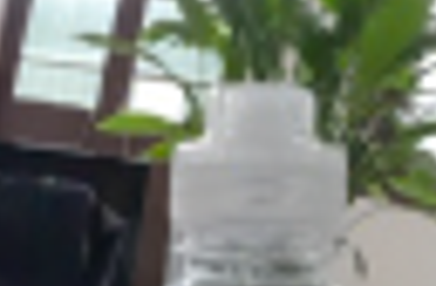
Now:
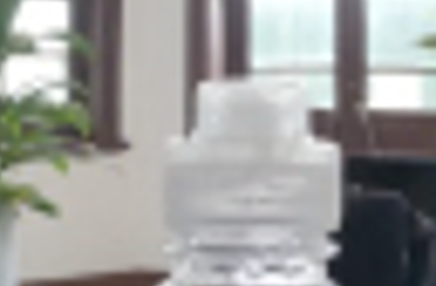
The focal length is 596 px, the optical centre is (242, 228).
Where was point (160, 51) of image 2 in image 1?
out of view
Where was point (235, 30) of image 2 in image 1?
[14, 17]
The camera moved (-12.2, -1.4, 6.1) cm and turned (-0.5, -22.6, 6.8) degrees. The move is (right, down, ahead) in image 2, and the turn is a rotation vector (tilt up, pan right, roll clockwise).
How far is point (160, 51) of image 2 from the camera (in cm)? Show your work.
In image 1: out of view, so can't triangulate
Estimated depth ≈ 349.5 cm
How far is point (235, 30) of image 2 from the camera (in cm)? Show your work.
In image 1: (14, 17)
Lens distortion: too large to triangulate
Estimated depth ≈ 364.2 cm
